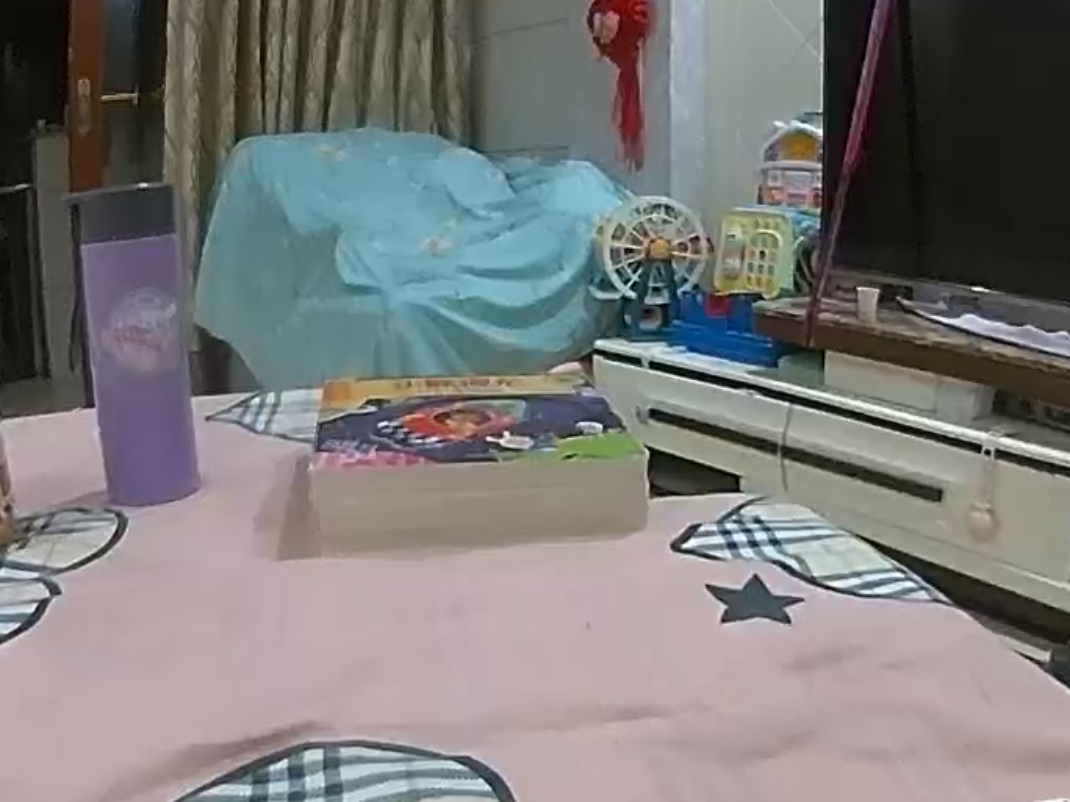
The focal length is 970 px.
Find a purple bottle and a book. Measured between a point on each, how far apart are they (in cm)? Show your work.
Purple bottle: pixel (124, 225), depth ~ 50.2 cm
Book: pixel (410, 458), depth ~ 49.1 cm
Offset in the image plane ~ 23.3 cm
Depth offset = 50.2 - 49.1 = 1.1 cm
Total distance = sqrt(offset in the image plane**2 + depth offset**2) = sqrt(23.3**2 + 1.1**2) = 23.3 cm
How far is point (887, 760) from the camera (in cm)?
31.6
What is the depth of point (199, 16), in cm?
223.2
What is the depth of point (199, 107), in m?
2.330
